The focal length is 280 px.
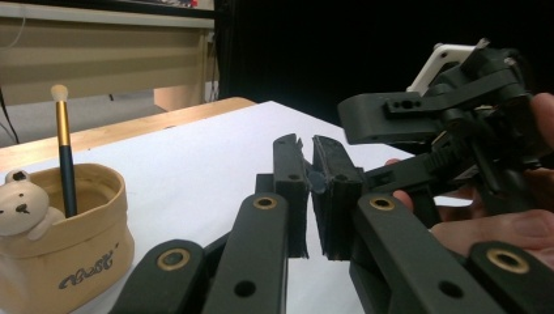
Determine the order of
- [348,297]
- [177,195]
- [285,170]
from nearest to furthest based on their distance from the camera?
1. [285,170]
2. [348,297]
3. [177,195]

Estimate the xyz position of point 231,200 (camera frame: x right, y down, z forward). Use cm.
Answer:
(-5.1, 5.0, 32.7)

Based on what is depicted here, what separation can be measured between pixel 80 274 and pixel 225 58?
1.489 meters

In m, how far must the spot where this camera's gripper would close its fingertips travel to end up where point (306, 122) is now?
0.471

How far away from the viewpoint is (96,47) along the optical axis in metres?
1.364

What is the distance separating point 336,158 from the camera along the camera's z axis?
0.307ft

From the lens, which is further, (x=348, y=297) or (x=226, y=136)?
(x=226, y=136)

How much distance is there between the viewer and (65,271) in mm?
174

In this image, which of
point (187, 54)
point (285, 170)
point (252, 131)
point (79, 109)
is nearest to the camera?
point (285, 170)

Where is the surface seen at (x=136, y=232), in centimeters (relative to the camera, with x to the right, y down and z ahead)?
(-13.1, 7.0, 26.5)

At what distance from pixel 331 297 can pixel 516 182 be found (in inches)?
6.20

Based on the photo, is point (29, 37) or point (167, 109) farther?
point (167, 109)

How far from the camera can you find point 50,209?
0.162 metres

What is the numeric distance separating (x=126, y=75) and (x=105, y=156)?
4.556ft

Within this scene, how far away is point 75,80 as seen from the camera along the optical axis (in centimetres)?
135.4

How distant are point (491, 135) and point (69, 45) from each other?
5.324 ft

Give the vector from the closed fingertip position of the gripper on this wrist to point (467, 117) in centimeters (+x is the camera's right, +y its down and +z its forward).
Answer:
(8.0, -2.1, 2.0)

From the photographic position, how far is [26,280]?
0.542ft

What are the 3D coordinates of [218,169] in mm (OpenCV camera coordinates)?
(-77, 17, 380)

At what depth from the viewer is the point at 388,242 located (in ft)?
0.198

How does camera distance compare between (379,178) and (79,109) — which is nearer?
(379,178)

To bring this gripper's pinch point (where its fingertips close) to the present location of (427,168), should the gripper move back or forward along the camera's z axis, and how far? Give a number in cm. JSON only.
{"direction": "forward", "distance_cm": 7.4}

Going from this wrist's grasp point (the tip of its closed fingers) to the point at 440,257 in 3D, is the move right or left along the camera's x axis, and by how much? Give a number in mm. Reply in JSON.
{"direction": "right", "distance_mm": 23}

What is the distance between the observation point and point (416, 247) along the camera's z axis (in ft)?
0.193

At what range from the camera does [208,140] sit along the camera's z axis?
447 millimetres

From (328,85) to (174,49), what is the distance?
1029mm

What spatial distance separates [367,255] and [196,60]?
6.422 ft
